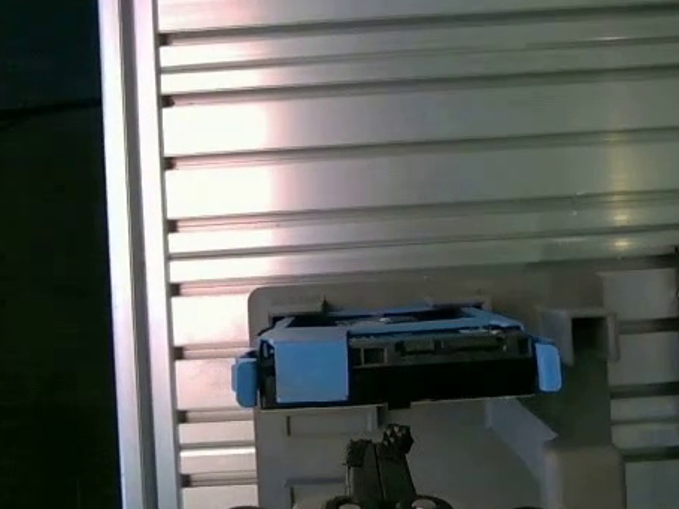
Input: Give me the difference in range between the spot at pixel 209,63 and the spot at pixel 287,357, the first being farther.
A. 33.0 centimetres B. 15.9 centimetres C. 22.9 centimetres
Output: B
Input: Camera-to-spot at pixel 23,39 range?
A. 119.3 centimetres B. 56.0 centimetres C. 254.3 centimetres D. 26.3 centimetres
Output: A
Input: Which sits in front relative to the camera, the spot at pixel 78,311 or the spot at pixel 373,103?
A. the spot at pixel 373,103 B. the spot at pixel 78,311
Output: A
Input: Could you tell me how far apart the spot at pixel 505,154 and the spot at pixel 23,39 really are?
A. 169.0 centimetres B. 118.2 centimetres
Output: B
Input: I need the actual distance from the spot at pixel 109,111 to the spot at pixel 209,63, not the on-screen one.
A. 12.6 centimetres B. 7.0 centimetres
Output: B
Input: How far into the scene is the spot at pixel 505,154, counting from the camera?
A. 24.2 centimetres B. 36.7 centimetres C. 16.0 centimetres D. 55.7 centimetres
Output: B
